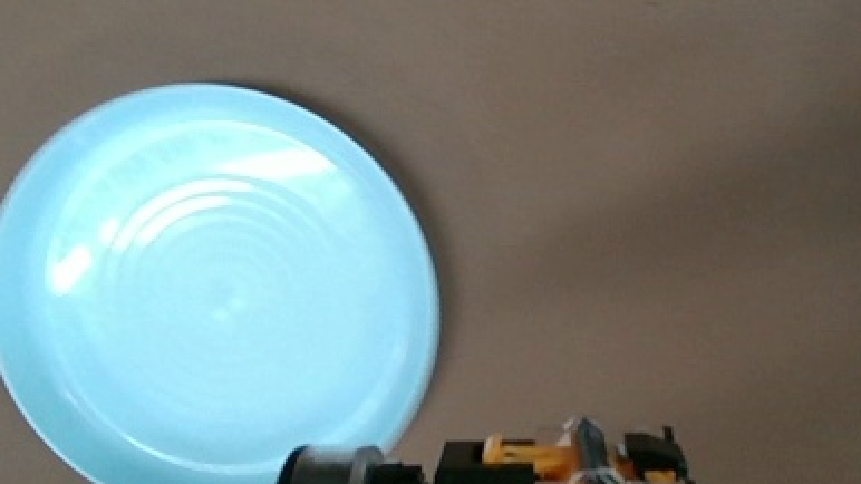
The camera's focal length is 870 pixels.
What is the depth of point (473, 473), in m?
0.140
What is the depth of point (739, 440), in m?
0.398
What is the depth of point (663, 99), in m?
0.372
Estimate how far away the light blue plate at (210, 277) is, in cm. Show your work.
Physical span ≈ 18.2 cm
Edge pixels: (10, 388), (403, 201)
Apparent span = sqrt((403 - 10)^2 + (388 - 201)^2) = 435 px
Depth = focal length * physical span / apparent span = 870 * 18.2 / 435 = 36.4 cm
